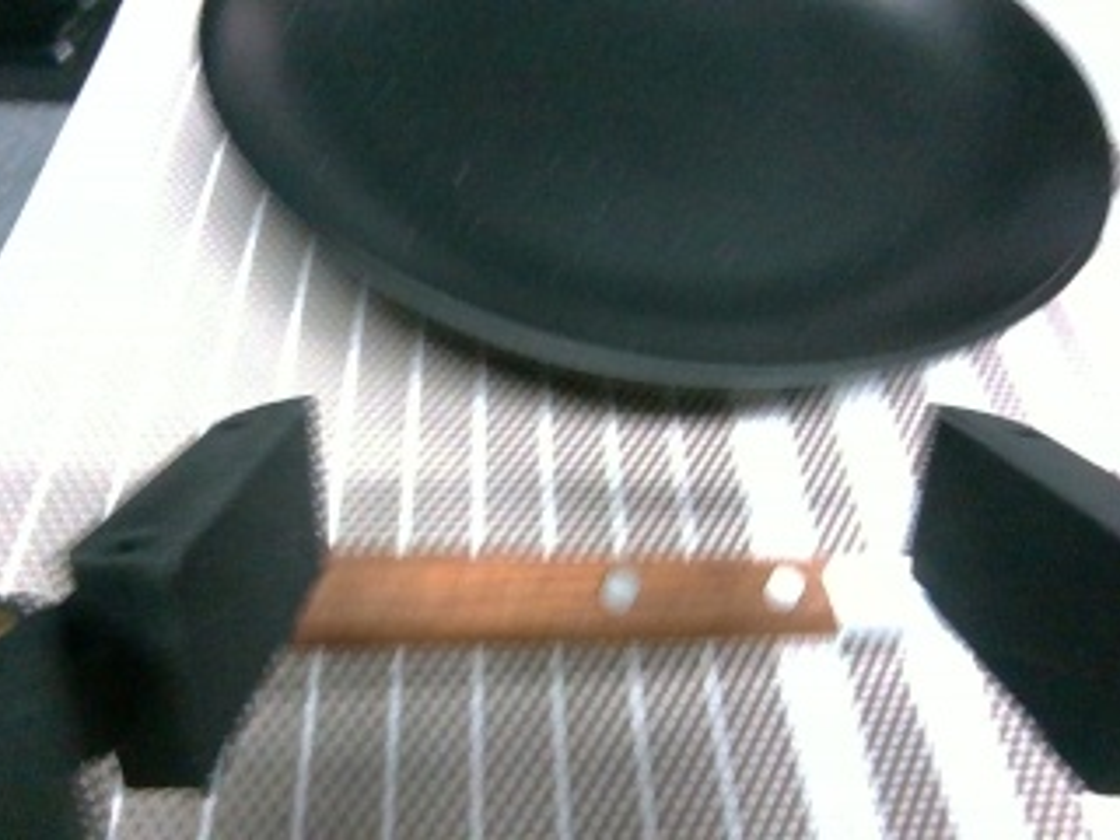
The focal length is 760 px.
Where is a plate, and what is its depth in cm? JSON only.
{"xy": [645, 176], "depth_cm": 18.3}
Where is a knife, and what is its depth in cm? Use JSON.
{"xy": [575, 600], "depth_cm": 11.8}
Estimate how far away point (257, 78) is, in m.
0.162
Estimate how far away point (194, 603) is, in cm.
6.4
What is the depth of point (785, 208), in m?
0.181
